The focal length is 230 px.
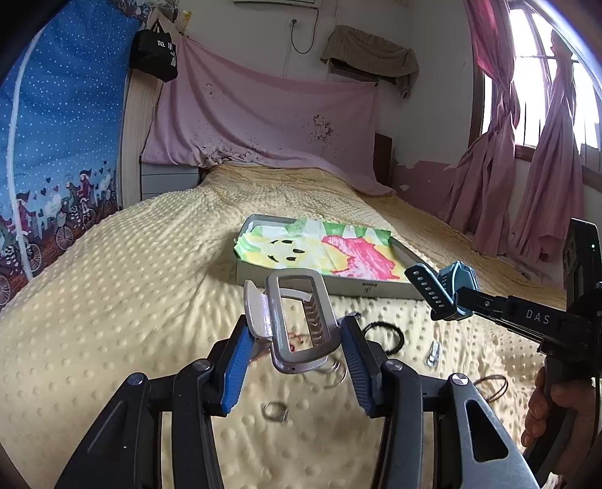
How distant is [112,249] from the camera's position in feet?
0.963

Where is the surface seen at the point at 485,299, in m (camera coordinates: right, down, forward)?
(0.154, 0.030, 0.141)

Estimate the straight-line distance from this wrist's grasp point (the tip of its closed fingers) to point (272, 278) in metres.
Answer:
0.032

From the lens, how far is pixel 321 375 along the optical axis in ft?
0.663

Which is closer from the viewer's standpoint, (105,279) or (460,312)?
(460,312)

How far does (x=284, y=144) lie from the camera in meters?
1.507

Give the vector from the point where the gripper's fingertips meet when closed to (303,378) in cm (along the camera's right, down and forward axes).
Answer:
(0.6, 7.4, 6.7)

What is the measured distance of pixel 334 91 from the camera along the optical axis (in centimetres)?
149.4

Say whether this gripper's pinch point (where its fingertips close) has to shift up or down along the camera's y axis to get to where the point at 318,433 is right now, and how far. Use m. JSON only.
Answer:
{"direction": "down", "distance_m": 0.099}

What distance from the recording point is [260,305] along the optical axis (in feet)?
0.406

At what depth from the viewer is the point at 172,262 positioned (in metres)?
0.314

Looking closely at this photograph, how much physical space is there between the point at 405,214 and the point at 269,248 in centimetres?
107.9

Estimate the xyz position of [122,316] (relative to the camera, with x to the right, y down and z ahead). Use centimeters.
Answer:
(-18.8, 5.8, 19.3)

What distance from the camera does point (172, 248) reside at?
0.350 metres

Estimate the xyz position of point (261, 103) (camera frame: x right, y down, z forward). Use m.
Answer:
(-0.268, -1.199, 1.435)

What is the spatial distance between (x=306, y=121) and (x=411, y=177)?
0.928 metres

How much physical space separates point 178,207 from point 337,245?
0.416m

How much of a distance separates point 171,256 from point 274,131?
1517 millimetres

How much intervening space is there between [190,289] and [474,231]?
1251 millimetres

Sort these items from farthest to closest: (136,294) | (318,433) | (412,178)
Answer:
(412,178) > (136,294) > (318,433)

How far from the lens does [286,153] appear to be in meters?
1.402

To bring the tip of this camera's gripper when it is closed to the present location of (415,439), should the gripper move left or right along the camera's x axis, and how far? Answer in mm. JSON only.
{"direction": "right", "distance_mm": 29}

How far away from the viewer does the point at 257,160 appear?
1328 millimetres

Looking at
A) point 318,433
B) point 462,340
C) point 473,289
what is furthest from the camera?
point 462,340

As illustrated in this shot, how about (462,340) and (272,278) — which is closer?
(272,278)

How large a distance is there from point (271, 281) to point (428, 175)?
1.663 m

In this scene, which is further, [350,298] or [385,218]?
[385,218]
